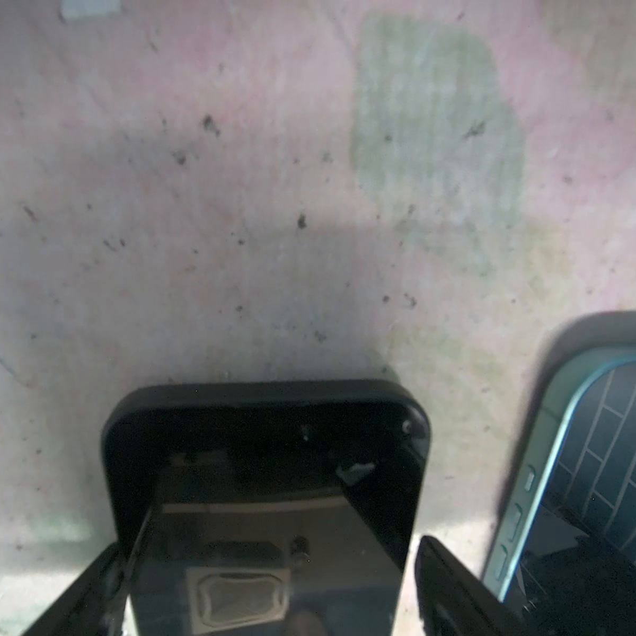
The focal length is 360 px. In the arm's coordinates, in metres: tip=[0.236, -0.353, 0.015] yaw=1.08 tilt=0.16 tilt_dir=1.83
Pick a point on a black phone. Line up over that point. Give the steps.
Black phone: at (265, 484)
Where the gripper would land: (273, 542)
Gap right in the picture ≈ -0.003 m
Gap up in the picture ≈ 0.025 m
Picture right, in the arm's axes = (cos(yaw), sin(yaw)) = (cos(1.08), sin(1.08)) = (0.471, 0.882)
Picture up, in the arm's axes = (-sin(yaw), cos(yaw)) = (-0.882, 0.471)
Move = gap right · picture right + gap up · picture up = -0.003 · (0.471, 0.882) + 0.025 · (-0.882, 0.471) = (-0.023, 0.009) m
Target = tip + move = (0.236, -0.353) + (-0.023, 0.009) = (0.213, -0.344) m
Length of the move = √((-0.023)² + 0.009²) = 0.025 m
Already lined up (within 0.02 m)? 0.025 ≥ 0.02, so no
